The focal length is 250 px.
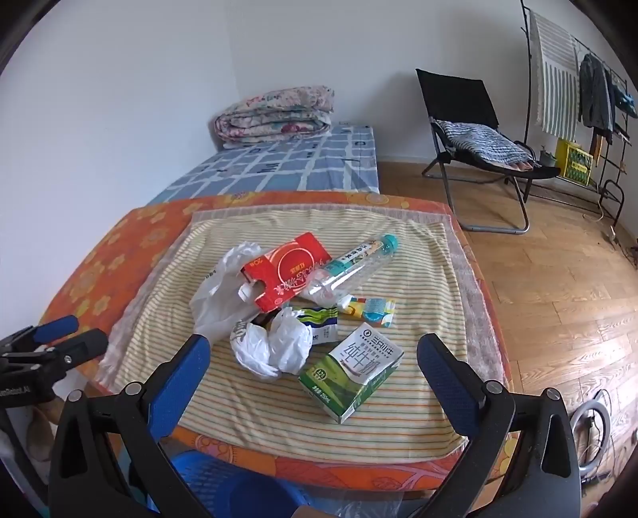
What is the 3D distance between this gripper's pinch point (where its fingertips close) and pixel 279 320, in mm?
155

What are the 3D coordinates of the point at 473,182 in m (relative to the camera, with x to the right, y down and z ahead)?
(1.116, -0.573, 1.388)

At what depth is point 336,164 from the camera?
2.927 feet

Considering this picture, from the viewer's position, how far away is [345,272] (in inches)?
12.82

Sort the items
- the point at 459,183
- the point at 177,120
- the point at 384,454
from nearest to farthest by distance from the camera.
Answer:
1. the point at 384,454
2. the point at 177,120
3. the point at 459,183

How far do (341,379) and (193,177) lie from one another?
1.139m

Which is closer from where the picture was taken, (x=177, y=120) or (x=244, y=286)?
(x=244, y=286)

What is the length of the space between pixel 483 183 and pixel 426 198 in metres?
0.620

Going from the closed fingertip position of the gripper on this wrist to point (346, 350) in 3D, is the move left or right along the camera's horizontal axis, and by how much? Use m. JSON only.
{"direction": "right", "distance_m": 0.035}

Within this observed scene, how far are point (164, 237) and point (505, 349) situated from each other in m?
0.798

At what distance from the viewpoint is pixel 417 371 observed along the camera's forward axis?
0.267 m

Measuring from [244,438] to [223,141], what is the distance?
1.606 m

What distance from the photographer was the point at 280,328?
260 mm

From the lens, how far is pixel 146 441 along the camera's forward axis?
0.042m

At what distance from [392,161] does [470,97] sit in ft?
2.701

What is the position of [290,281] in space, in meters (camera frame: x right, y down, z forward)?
(-0.032, 0.025, 0.337)

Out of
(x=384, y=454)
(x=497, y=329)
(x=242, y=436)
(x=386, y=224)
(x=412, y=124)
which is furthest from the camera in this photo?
(x=412, y=124)

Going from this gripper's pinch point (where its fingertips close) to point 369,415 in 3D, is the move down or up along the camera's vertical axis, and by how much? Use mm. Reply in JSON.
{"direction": "down", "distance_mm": 137}

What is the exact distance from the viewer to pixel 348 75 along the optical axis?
1351 mm

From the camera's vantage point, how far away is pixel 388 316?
326mm

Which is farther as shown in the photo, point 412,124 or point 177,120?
point 412,124

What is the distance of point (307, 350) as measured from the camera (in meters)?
0.255

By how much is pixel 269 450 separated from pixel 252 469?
3.6 centimetres

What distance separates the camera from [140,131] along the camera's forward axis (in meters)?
0.788

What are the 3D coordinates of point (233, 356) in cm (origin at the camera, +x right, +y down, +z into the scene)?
(-10.9, 12.5, 30.3)

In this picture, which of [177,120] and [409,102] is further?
[409,102]

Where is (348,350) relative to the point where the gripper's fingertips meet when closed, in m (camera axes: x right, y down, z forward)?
(0.038, 0.061, 0.133)
